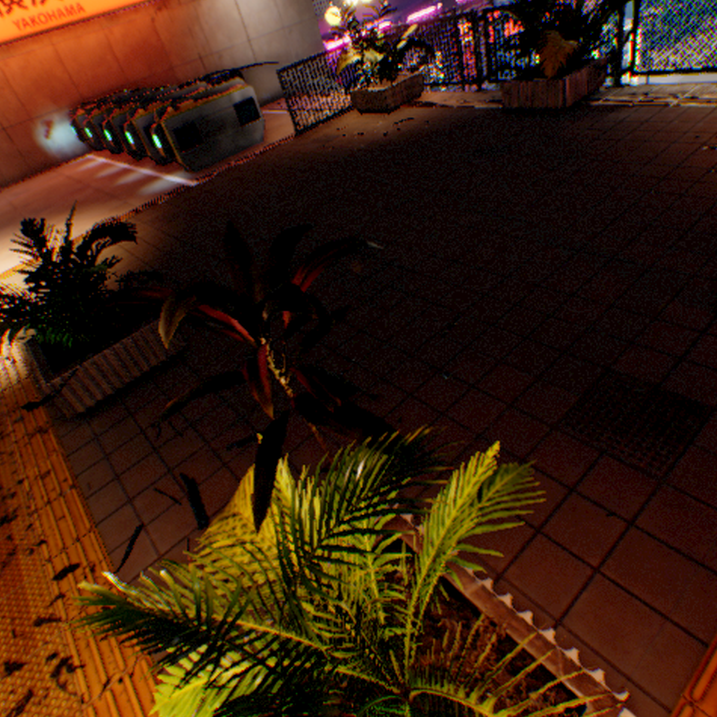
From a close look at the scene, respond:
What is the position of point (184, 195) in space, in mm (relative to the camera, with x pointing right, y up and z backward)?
(-3052, 2891, -8392)

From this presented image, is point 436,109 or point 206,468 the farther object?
point 436,109

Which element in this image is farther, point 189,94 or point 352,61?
point 189,94

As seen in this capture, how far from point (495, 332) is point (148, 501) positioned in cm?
263

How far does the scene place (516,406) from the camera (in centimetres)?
296

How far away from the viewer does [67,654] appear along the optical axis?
248 cm

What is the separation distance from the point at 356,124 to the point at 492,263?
6.28 meters

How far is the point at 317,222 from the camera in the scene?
5.94 m

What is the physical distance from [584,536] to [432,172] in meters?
5.14

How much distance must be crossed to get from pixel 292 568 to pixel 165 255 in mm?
6049

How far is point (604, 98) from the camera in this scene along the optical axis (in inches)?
264

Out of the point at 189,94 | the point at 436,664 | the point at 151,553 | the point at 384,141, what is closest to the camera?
the point at 436,664

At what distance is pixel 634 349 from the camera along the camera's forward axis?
3.07m

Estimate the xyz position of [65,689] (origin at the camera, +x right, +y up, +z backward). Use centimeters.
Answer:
(-139, -156, -235)

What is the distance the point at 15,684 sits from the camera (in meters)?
2.43

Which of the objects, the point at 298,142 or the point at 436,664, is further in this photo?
the point at 298,142

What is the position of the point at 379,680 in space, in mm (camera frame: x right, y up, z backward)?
(68, -1010, -1567)

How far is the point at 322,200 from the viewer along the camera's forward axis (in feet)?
21.3

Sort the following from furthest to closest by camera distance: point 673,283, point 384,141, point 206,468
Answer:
point 384,141 → point 673,283 → point 206,468

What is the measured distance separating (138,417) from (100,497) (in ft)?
2.41

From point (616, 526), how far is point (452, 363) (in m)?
1.45

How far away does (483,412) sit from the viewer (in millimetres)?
2990

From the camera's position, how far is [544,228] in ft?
14.6
